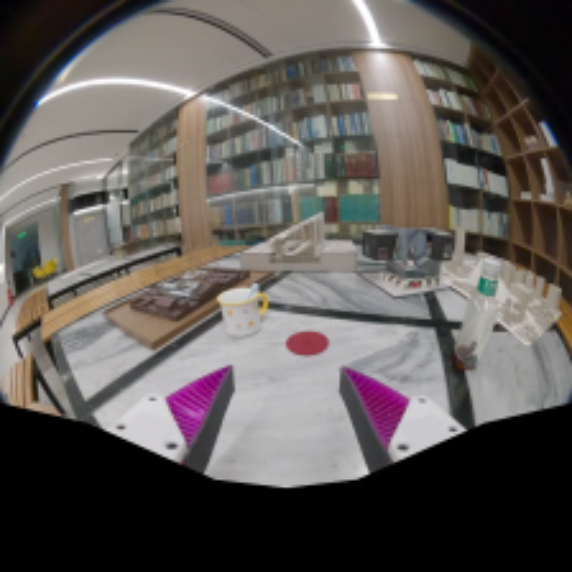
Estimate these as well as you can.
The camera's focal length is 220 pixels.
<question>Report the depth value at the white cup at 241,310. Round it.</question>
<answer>Close to 19 in.</answer>
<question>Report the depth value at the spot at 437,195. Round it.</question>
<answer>Close to 68 in.</answer>
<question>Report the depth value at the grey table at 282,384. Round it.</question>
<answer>Close to 14 in.</answer>
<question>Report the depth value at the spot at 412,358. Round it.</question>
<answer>Close to 15 in.</answer>
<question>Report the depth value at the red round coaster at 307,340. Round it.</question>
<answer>Close to 19 in.</answer>
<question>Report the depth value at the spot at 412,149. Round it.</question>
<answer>Close to 66 in.</answer>
